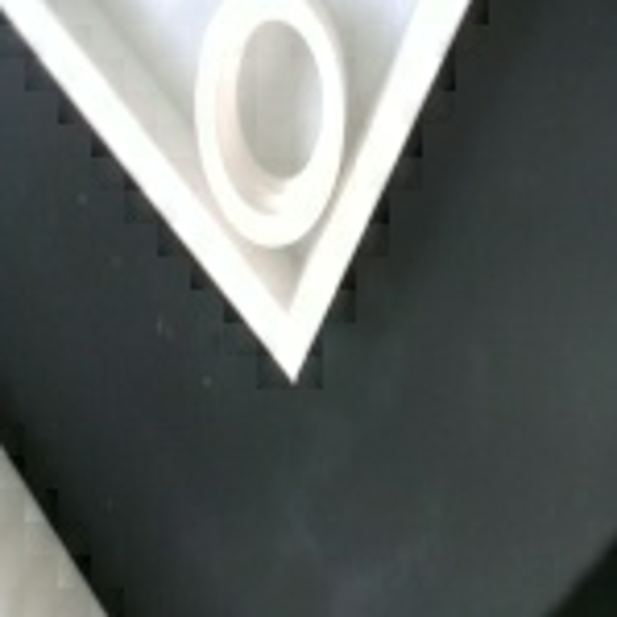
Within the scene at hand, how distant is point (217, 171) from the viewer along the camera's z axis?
0.490ft

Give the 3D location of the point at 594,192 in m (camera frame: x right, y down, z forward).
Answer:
(0.076, -0.018, 0.171)

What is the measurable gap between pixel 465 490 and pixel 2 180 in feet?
0.450

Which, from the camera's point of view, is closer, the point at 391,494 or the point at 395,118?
the point at 395,118

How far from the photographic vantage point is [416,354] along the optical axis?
183 millimetres

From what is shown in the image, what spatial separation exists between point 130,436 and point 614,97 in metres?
0.144

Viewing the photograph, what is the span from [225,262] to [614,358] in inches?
4.29

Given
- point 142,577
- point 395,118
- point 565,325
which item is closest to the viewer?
point 395,118

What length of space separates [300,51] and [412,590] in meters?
0.096

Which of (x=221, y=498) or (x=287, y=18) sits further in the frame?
(x=221, y=498)

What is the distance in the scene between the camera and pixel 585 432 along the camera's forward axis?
18.2 centimetres

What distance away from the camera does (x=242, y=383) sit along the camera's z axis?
0.189m

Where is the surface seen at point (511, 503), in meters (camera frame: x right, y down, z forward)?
(0.060, 0.032, 0.188)

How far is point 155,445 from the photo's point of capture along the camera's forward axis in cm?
19.4

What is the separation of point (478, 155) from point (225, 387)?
0.261 ft

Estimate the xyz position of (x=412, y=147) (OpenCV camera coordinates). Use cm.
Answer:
(2.7, -2.4, 17.3)

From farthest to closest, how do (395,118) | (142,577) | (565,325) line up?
(142,577), (565,325), (395,118)

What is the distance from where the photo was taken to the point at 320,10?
0.152 m

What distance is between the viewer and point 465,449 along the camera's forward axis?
0.186 metres

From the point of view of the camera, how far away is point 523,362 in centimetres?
18.0

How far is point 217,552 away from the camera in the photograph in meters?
0.199

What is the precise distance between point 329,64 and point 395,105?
0.016m
